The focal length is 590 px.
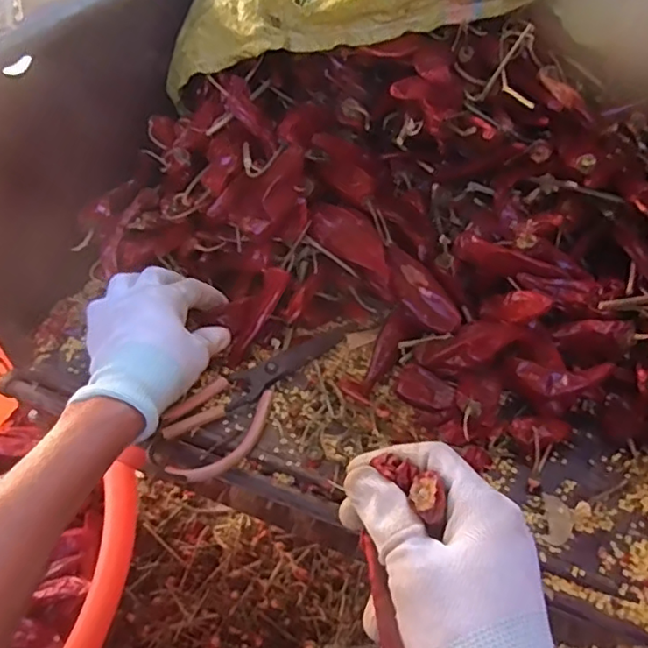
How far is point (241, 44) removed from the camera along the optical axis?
1.643ft

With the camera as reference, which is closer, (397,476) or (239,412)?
(397,476)

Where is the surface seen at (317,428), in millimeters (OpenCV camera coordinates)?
(-5, 79, 438)

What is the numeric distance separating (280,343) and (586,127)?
0.998 ft

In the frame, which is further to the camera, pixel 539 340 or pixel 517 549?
pixel 539 340

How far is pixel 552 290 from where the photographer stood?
46.2cm

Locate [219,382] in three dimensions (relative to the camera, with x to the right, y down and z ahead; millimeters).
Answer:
(-83, 46, 467)

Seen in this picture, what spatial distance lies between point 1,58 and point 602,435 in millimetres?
502

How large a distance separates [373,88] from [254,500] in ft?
1.83

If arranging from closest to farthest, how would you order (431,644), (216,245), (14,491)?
(431,644)
(14,491)
(216,245)

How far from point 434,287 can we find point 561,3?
0.831ft

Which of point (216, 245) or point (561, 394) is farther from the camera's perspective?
point (216, 245)

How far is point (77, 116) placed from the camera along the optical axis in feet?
1.62

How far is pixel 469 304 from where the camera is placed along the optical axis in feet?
1.72

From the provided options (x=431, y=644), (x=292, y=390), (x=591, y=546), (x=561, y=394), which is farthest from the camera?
(x=292, y=390)

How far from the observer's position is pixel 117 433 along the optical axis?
0.36 m

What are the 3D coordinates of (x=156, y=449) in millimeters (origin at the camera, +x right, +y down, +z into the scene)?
(-125, 94, 438)

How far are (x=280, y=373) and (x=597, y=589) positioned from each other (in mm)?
266

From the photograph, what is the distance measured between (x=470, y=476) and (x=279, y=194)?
12.16 inches

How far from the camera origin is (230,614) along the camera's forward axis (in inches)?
27.88

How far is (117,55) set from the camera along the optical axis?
20.05 inches

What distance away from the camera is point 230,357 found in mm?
485

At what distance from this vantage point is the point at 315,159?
518mm
